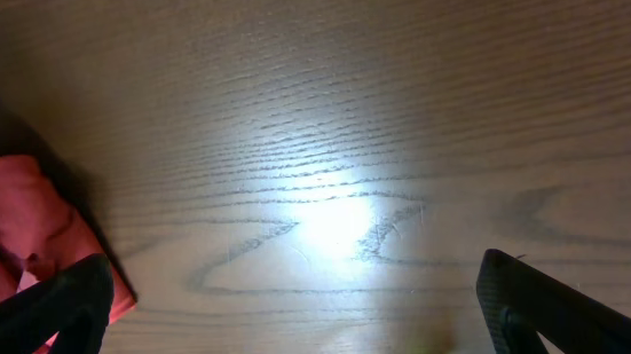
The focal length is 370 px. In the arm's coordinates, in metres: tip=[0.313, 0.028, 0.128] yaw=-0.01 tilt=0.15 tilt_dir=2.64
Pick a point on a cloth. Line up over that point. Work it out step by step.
Cloth: pixel (9, 233)
Where the gripper would land: (324, 122)
Gap right in the image ≈ -0.207 m
Gap up in the image ≈ -0.076 m
Image right, in the arm's axes = (cos(yaw), sin(yaw)) = (cos(-0.01), sin(-0.01)) = (1.000, -0.010)
Image up, in the arm's axes = (-sin(yaw), cos(yaw)) = (0.010, 1.000)
Move = gap right × image right + gap up × image up = -0.207 × (1.000, -0.010) + (-0.076) × (0.010, 1.000) = (-0.208, -0.074) m
Target = tip + move = (0.313, 0.028) + (-0.208, -0.074) = (0.105, -0.046) m
Distance to move = √((-0.208)² + (-0.074)²) = 0.221 m
Lined up before the move (within 0.02 m)? 0.221 ≥ 0.02, so no
